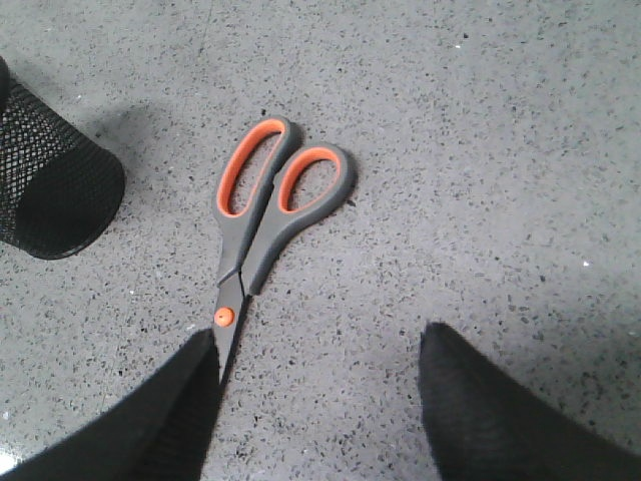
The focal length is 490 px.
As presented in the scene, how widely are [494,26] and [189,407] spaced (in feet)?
0.892

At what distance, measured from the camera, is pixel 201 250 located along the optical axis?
28.0 cm

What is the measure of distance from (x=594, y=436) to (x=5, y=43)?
505 millimetres

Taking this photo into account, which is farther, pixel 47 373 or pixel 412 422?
pixel 47 373

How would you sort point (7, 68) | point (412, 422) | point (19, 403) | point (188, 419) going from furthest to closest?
point (19, 403) > point (7, 68) > point (412, 422) > point (188, 419)

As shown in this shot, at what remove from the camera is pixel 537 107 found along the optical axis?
253mm

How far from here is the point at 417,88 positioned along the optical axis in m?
0.281

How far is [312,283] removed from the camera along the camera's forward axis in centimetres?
25.2

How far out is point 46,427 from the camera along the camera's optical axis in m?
0.262

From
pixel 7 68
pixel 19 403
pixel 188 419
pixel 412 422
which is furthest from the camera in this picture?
pixel 19 403

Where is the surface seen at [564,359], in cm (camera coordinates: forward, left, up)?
(20.4, -9.9, -5.3)

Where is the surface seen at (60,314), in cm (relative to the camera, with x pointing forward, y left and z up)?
(28.9, 15.4, -4.9)

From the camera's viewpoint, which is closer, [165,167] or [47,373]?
[47,373]

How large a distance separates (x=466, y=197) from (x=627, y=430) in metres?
0.117

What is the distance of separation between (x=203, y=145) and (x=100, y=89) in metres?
0.113

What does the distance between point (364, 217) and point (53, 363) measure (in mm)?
191

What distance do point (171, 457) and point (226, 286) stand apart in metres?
0.179

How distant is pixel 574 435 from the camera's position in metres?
0.070

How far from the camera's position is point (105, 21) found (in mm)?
394

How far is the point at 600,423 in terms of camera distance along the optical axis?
19.2 centimetres

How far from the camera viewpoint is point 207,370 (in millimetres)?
100

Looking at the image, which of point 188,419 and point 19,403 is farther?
point 19,403

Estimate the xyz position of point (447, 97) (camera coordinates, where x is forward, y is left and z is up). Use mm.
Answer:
(272, -68, 73)
